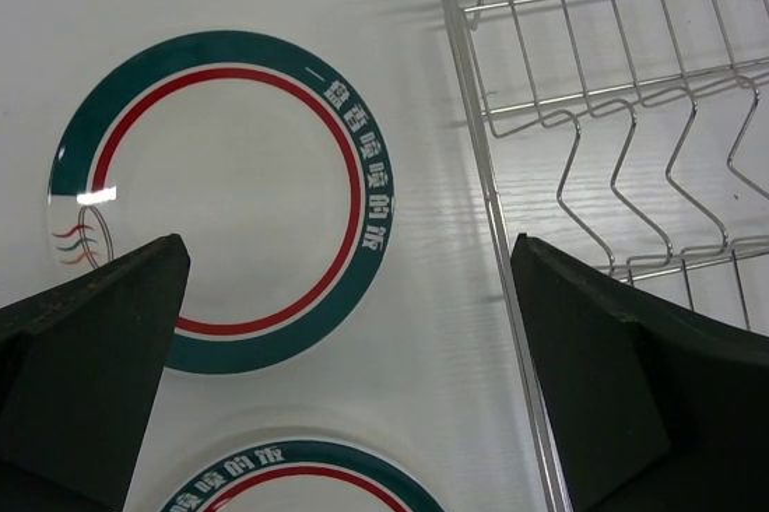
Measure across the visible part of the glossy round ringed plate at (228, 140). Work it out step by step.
Actual size ~ 19.8 cm
Opposite edges: (100, 82), (352, 307)
Apparent size = sqrt((352 - 100)**2 + (307 - 82)**2) = 338 px
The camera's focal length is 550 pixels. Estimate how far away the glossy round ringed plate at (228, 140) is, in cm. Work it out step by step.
Depth = focal length * actual size / apparent size = 550 * 19.8 / 338 = 32.2 cm
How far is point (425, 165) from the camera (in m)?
0.336
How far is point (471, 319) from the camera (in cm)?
32.7
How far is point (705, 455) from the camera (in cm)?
6.4
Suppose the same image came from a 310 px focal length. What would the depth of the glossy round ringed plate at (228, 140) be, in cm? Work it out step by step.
Depth = focal length * actual size / apparent size = 310 * 19.8 / 338 = 18.2 cm
